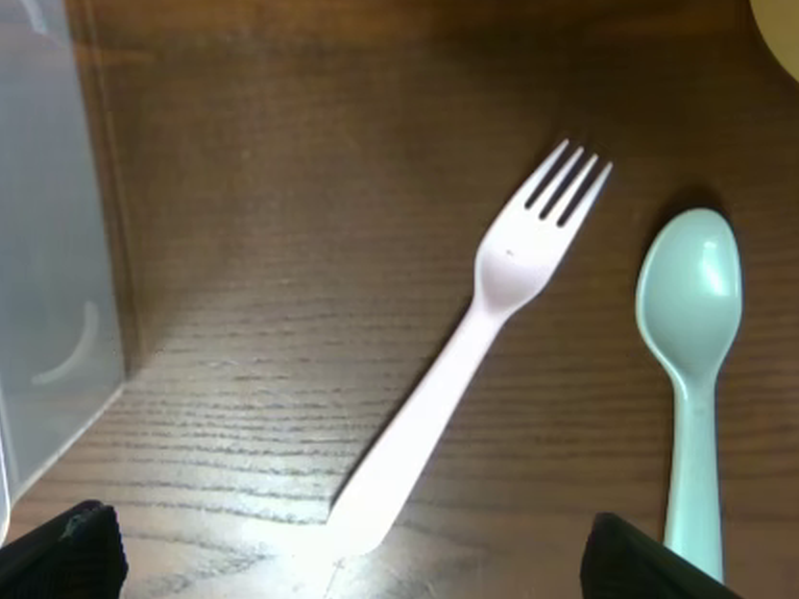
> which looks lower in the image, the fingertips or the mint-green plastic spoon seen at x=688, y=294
The fingertips
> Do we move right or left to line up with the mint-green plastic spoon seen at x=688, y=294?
Right
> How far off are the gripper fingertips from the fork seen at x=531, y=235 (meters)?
0.141 meters
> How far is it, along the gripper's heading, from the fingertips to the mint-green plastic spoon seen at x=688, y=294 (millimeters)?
115 millimeters
